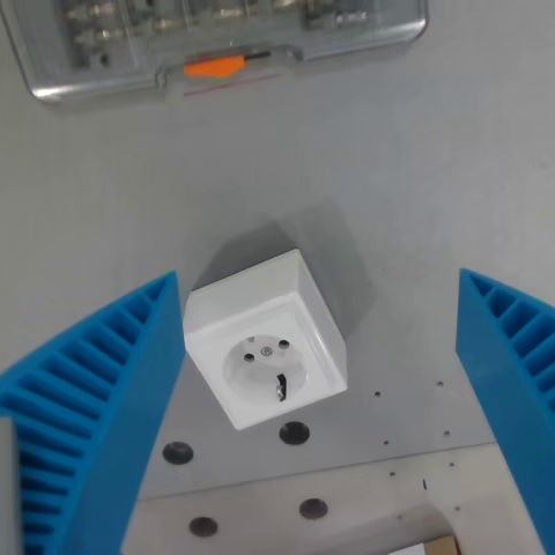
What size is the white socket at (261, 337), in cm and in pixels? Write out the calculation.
Physical size ≈ 7.3 cm
Edges: (235, 274), (292, 409)
Apparent size = sqrt((292 - 235)^2 + (409 - 274)^2) = 147 px
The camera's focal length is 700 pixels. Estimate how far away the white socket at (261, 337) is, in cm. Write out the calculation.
Distance from the camera = focal length * physical size / apparent size = 700 * 7.3 / 147 = 34.8 cm
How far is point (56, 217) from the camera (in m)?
0.343
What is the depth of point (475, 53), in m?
0.312
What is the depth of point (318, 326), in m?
0.329
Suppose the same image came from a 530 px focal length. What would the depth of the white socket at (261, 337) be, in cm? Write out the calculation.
Distance from the camera = focal length * physical size / apparent size = 530 * 7.3 / 147 = 26.3 cm
